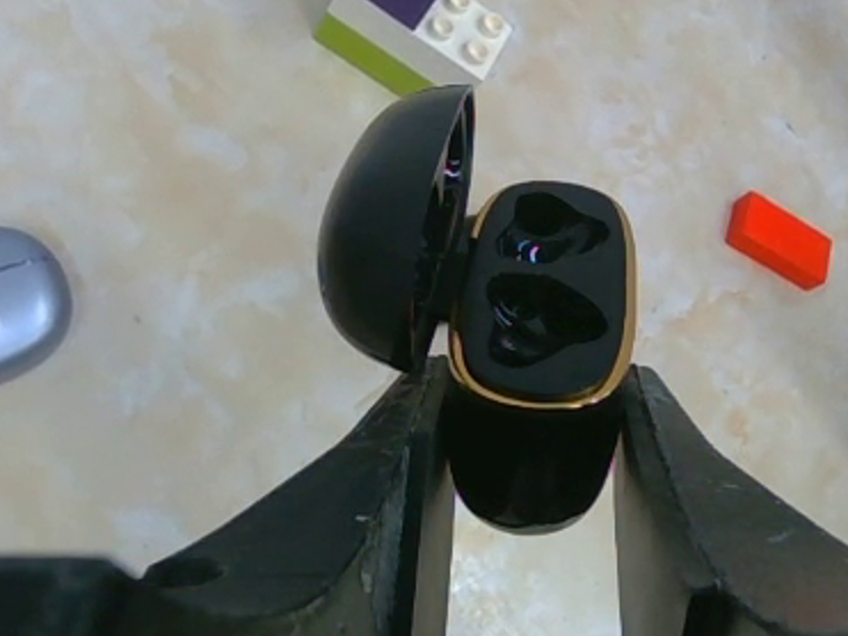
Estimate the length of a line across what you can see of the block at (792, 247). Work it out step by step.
Real size ≈ 5.3 cm
Edges: (732, 212), (827, 268)
Apparent size = √((827 − 732)² + (268 − 212)²) = 110 px
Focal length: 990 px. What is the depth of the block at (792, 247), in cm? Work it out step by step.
Distance from the camera = focal length × real size ÷ apparent size = 990 × 5.3 ÷ 110 = 47.7 cm
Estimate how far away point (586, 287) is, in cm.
12.8
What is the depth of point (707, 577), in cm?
7.3
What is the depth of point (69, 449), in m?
0.302
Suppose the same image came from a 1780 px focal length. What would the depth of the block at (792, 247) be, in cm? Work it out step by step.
Distance from the camera = focal length × real size ÷ apparent size = 1780 × 5.3 ÷ 110 = 85.8 cm
